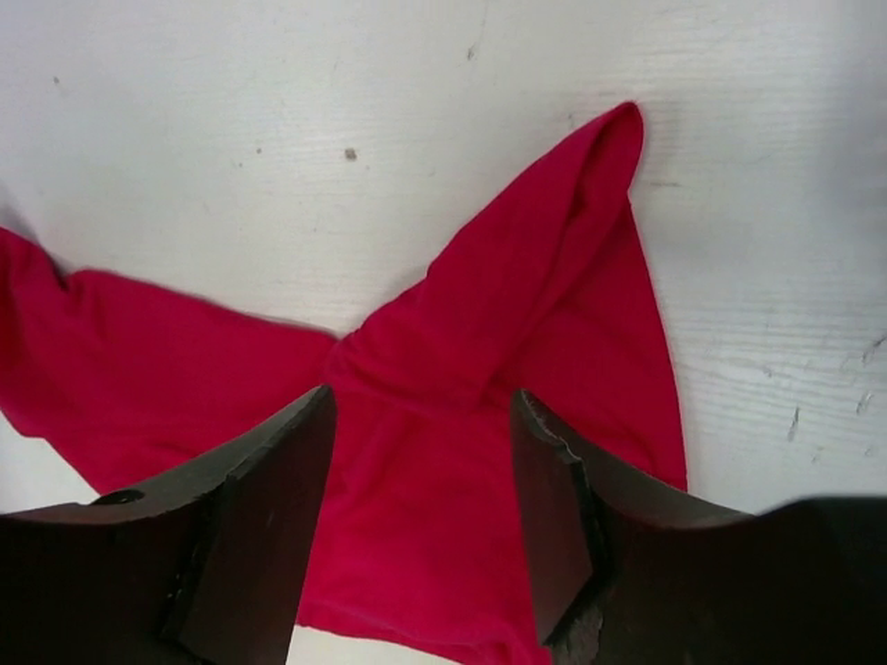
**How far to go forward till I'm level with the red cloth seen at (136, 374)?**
Around 0.131 m.

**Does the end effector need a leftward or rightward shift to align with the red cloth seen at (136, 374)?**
Left.

